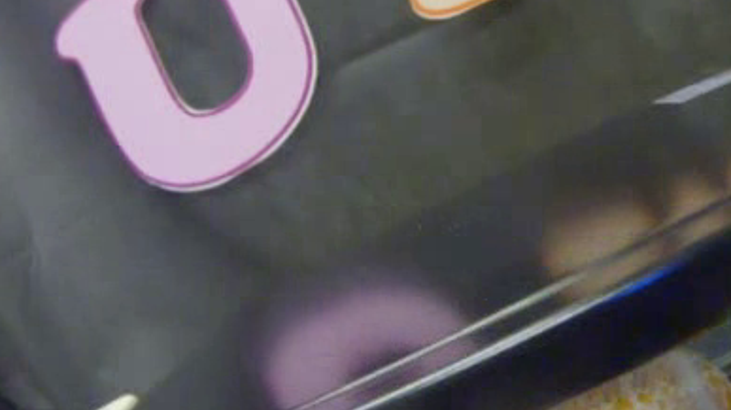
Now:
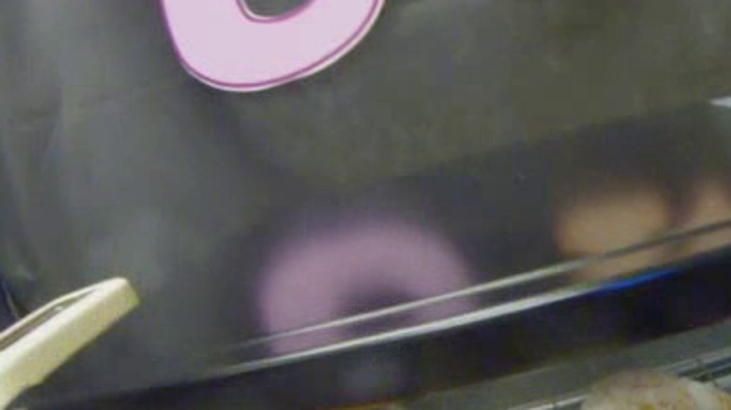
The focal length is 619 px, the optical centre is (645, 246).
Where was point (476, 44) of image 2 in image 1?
[421, 92]
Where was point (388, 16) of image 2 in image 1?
[325, 83]
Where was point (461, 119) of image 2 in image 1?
[425, 168]
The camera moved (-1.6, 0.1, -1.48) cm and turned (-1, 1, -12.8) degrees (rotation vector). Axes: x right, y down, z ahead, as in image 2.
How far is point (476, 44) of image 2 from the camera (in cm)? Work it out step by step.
Same point in image 1: (421, 92)
Lens distortion: too large to triangulate
Estimated depth: about 55.2 cm
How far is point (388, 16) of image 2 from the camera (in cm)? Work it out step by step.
Same point in image 1: (325, 83)
Lens distortion: too large to triangulate
Estimated depth: about 52.3 cm
